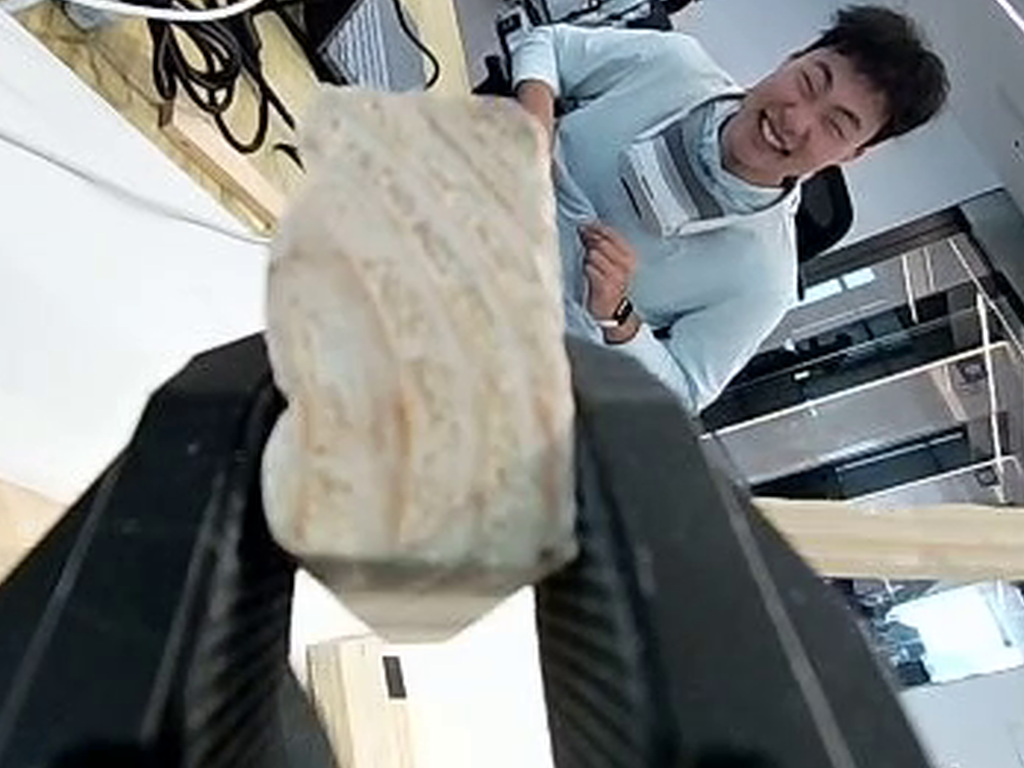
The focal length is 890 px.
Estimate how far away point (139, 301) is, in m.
0.41
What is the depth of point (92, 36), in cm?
47.8
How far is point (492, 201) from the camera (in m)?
0.08
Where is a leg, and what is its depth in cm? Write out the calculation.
Location: (410, 348)
Opposite edges: (272, 364), (569, 364)
Size in pixels = 569 − 272 = 297 px
Actual size ≈ 2.4 cm
Distance from the camera = focal length × actual size / size in pixels = 890 × 2.4 / 297 = 7.2 cm
